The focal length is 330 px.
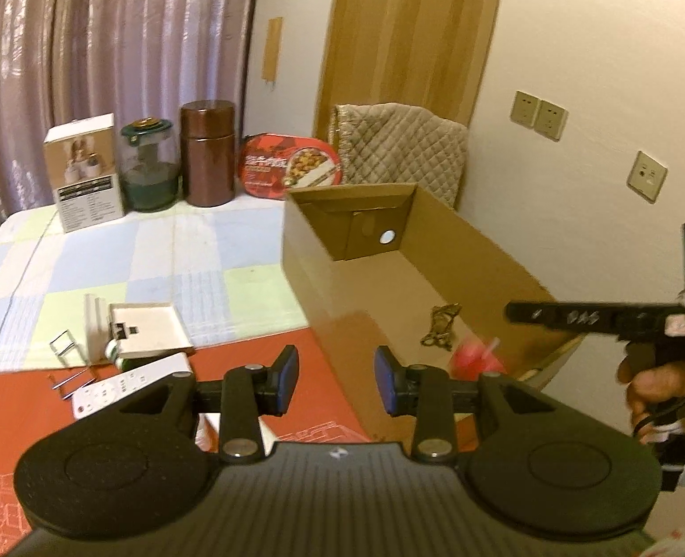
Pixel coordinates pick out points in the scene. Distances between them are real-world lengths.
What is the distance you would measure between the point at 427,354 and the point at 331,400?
0.138 metres

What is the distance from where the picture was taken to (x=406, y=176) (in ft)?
2.694

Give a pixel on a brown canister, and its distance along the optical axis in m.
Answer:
[209,154], 0.536 m

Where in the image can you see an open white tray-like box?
(147,329)

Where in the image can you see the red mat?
(31,398)

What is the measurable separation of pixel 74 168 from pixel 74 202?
0.063 metres

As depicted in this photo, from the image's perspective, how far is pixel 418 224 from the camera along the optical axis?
1.663 feet

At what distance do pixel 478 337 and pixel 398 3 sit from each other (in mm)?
724

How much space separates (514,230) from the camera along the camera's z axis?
84.0 cm

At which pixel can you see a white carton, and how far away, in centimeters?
(85, 171), 42.2 centimeters

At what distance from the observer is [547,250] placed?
755 mm

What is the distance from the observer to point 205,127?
1.657 feet

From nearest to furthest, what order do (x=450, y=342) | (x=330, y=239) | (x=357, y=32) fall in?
(x=450, y=342), (x=330, y=239), (x=357, y=32)

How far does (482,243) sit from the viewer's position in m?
0.396

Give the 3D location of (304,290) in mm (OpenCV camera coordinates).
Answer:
(-46, 15, 397)

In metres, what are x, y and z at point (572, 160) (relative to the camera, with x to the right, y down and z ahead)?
(0.561, -0.284, 0.634)

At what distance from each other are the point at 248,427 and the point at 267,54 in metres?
1.102

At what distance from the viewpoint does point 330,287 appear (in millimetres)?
311

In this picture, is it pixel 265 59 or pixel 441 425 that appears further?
pixel 265 59

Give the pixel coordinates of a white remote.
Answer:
(125, 383)

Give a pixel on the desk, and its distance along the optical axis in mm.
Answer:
(125, 256), 444 mm

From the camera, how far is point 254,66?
1.064 m
